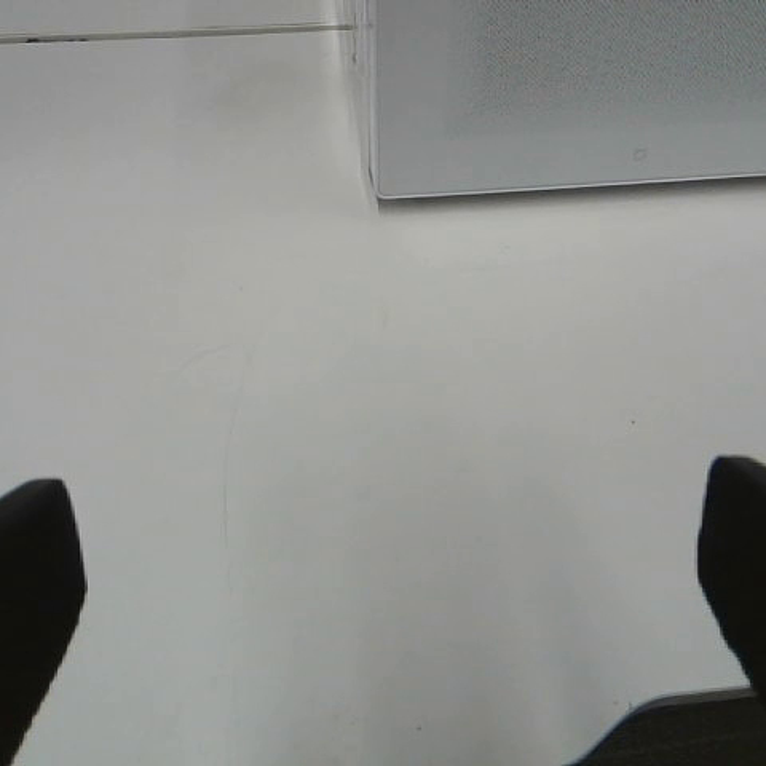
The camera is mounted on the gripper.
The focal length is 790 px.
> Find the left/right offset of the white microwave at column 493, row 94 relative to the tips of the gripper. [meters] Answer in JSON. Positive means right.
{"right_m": 0.066}
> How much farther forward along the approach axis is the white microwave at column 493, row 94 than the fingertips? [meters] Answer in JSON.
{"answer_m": 0.392}
